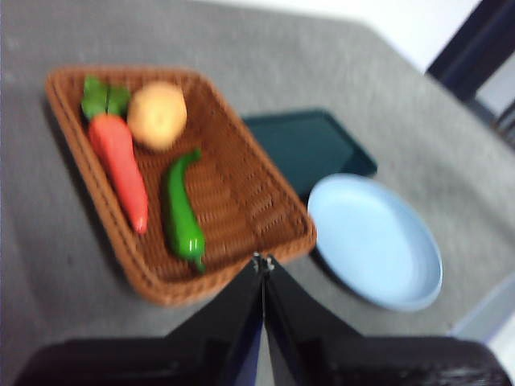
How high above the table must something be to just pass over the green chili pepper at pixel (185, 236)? around 4.2 centimeters
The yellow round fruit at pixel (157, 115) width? around 6.1 centimeters
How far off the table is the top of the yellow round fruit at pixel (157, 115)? around 6.9 centimeters
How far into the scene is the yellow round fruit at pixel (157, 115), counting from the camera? around 39.4 centimeters
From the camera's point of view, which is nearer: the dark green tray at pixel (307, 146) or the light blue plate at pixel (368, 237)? the light blue plate
